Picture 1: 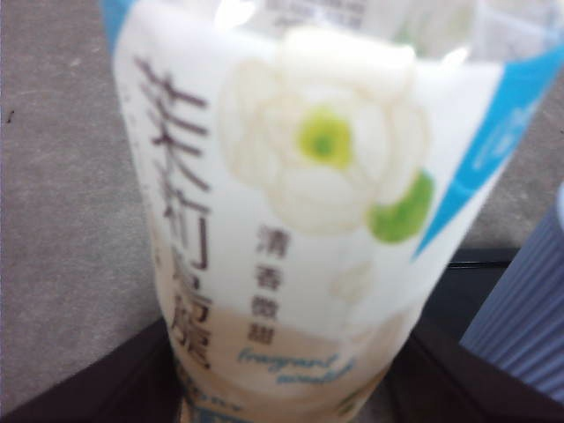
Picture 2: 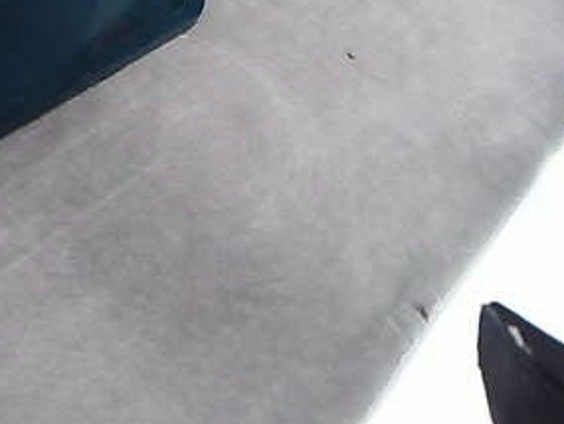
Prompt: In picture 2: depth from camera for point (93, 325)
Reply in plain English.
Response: 36.5 cm.

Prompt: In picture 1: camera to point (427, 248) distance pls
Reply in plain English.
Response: Point (427, 248) sits about 6.1 cm away.

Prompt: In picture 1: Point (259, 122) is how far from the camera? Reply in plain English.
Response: Its depth is about 4.5 cm.

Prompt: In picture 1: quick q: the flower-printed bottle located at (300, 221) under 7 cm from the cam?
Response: yes

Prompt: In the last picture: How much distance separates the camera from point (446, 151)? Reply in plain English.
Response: The depth is 52.7 cm.

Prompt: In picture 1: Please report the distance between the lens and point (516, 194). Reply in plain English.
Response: The camera is 30.7 cm from point (516, 194).

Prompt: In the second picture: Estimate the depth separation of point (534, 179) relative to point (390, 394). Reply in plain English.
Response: Roughly 13.0 cm.

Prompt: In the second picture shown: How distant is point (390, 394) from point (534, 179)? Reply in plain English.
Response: Looks like 19.4 cm.

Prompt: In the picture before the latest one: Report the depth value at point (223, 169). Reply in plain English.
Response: I'd estimate 4.9 cm.

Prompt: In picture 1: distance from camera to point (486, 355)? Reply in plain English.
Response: Roughly 15.3 cm from the viewpoint.

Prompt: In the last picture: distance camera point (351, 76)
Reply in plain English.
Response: Close to 52.1 cm.

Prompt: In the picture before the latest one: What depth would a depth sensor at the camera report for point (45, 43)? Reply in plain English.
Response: It's about 36.2 cm away.

